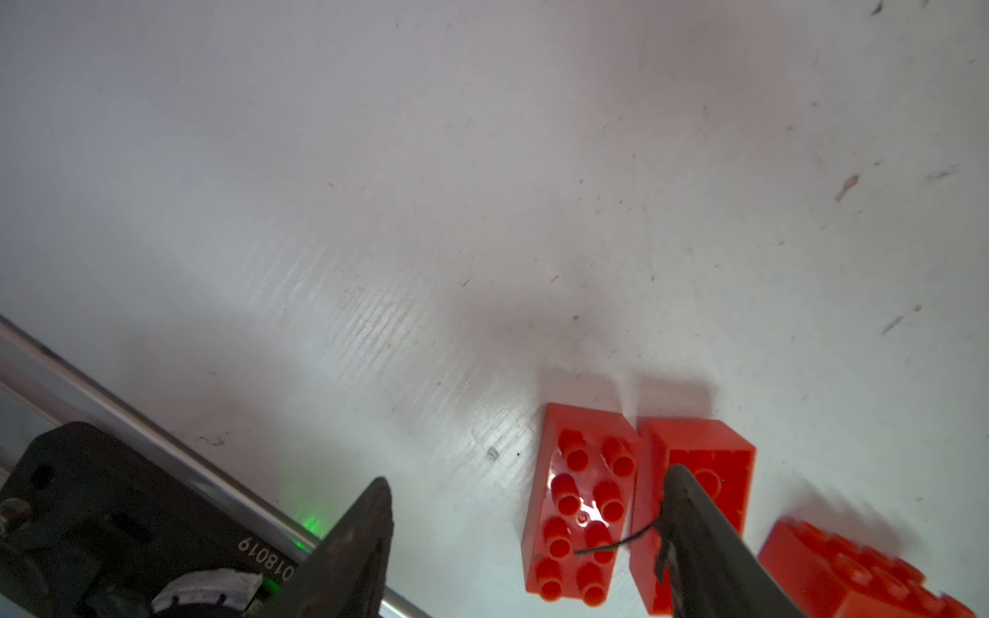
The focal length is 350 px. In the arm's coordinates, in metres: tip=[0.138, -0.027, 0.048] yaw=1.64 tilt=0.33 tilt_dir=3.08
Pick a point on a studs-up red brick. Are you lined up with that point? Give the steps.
Studs-up red brick: at (589, 445)
Spot straight below the gripper: (489, 422)
Error right in the image ≈ 0.034 m
Error up in the image ≈ 0.001 m
Image right, in the arm's axes = (cos(yaw), sin(yaw)) = (cos(1.64), sin(1.64)) = (-0.069, 0.998)
Image up, in the arm's axes = (-sin(yaw), cos(yaw)) = (-0.998, -0.069)
Move = error right × image right + error up × image up = 0.034 × (-0.069, 0.998) + 0.001 × (-0.998, -0.069) = (-0.003, 0.034) m
Target = tip + move = (0.138, -0.027) + (-0.003, 0.034) = (0.135, 0.007) m
Length of the move = √((-0.003)² + 0.034²) = 0.034 m
Lined up (within 0.02 m)? 0.034 ≥ 0.02, so no
